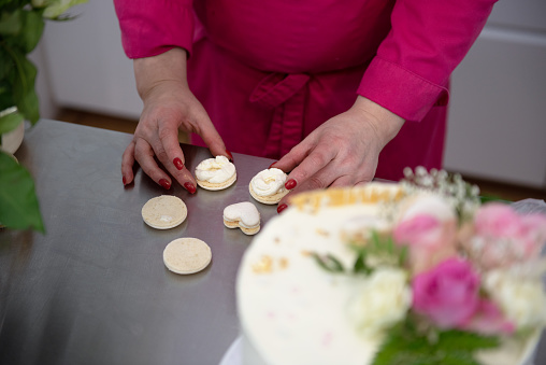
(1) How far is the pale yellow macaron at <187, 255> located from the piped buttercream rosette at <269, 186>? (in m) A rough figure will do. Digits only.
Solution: 0.13
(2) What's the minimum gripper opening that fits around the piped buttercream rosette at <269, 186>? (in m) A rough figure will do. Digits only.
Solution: 0.04
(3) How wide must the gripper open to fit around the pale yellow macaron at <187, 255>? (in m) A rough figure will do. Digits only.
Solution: 0.05
